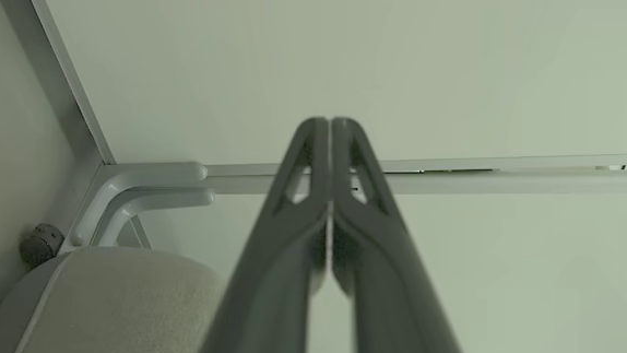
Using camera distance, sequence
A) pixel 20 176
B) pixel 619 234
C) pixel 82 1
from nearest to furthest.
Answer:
pixel 82 1
pixel 20 176
pixel 619 234

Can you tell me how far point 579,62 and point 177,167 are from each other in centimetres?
65.5

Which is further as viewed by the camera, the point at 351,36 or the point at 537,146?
the point at 537,146

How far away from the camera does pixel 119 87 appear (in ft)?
2.67

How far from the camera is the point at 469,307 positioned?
1205 mm

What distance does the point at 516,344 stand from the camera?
1308 mm

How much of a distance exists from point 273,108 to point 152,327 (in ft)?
1.17

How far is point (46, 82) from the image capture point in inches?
33.42

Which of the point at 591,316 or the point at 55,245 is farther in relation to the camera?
the point at 591,316

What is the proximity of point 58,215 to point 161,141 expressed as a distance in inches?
8.36

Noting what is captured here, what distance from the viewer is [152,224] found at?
1049mm

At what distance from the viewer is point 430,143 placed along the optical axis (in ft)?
2.86

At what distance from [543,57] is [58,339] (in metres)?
0.72

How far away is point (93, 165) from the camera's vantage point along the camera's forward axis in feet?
3.31

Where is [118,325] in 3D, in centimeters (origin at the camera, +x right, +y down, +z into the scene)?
(-22.8, 17.3, 65.3)

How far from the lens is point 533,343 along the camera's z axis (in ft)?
4.28

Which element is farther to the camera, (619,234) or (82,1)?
(619,234)

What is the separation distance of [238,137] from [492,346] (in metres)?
0.84

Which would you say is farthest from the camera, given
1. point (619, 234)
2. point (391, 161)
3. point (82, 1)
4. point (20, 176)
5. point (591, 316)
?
point (591, 316)

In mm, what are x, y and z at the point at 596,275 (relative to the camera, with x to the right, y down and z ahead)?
(574, 199, 1106)

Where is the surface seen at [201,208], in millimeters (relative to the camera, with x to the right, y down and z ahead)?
(-206, 57, 1012)

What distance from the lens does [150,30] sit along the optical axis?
28.95 inches

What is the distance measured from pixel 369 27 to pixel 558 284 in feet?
2.39
